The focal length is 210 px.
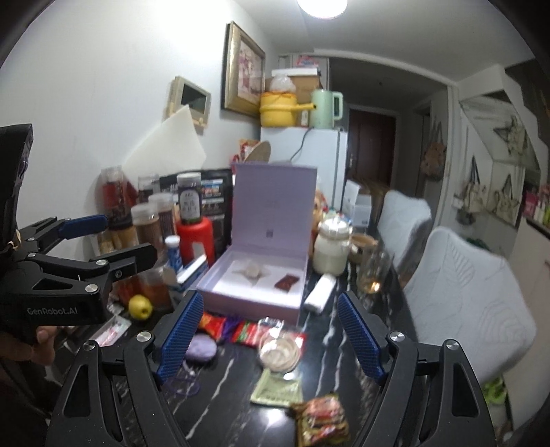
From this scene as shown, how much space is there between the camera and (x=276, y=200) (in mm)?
555

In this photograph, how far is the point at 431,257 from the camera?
44.9 centimetres

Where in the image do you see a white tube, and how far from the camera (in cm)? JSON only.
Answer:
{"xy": [319, 290], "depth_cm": 48.2}

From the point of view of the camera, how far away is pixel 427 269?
452 mm

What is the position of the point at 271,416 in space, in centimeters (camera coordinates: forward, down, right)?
(22.4, 26.4, 0.2)

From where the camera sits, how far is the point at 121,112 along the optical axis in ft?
1.264

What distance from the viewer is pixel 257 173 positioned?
547 millimetres

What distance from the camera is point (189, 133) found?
0.653m

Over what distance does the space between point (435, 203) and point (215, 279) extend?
7.363 feet

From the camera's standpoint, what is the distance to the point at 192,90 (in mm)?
593

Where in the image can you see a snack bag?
(321,419)

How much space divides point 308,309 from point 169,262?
0.323m

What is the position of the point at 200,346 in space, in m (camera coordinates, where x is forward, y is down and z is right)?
(0.308, 0.188, -0.117)

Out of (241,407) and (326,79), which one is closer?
(241,407)

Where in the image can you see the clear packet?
(280, 350)

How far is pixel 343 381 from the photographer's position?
0.277 m

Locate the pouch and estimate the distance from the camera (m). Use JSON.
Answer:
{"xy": [202, 347], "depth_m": 0.308}

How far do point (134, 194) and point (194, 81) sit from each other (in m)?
0.497

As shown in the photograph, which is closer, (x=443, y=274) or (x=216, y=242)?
(x=443, y=274)

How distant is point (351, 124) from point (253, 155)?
3.407 meters

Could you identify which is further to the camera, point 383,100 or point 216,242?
point 383,100
